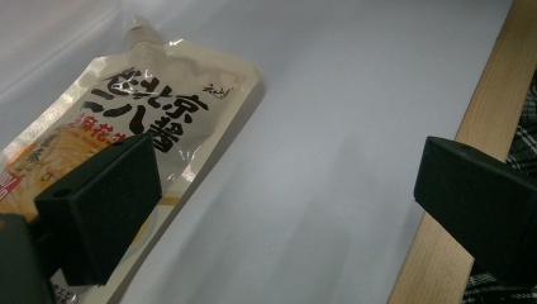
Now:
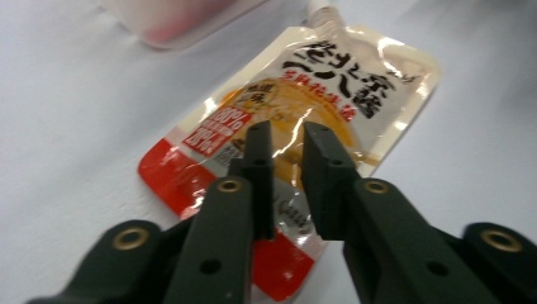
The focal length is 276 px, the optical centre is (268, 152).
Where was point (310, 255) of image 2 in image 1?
out of view
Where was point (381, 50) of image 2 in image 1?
[201, 63]
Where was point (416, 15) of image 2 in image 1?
[255, 12]
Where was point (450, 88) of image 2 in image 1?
[280, 91]
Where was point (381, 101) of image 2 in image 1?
[183, 128]
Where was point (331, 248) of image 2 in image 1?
out of view
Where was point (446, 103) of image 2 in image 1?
[273, 110]
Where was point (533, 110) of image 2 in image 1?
[367, 100]
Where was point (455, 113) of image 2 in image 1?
[281, 120]
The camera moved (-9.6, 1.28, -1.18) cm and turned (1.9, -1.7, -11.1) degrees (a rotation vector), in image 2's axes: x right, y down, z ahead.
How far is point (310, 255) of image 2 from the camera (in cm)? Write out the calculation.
In image 1: out of view, so can't triangulate
Depth ≈ 11.1 cm
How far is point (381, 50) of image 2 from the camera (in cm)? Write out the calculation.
In image 1: (201, 63)
Lens distortion: small
Without the rotation = (201, 63) rotated by (-1.9, 1.7, 11.1) degrees = (227, 63)
Parallax in x = 227 − 381 = -154 px
Pixels from centre = 227 − 268 = -41 px
Depth = (focal length × move right − pixels from centre × move ahead) / parallax = (276 × (-9.6) − (-41) × (-1.18)) / (-154) = (-2649.6 − 48.38) / (-154) = -2697.98 / (-154) = 17.5 cm
